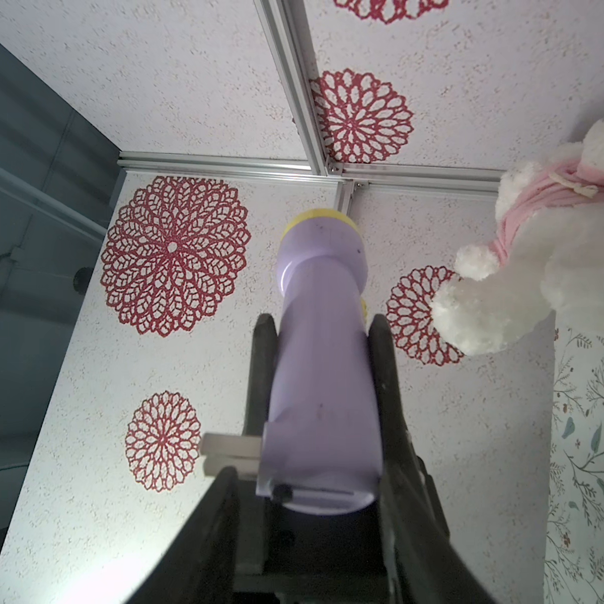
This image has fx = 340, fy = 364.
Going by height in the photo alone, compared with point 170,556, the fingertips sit higher.
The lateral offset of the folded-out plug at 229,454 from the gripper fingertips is 0.023 m left.
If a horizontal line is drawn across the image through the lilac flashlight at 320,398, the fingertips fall below it.
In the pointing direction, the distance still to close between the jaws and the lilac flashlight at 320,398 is 0.009 m.
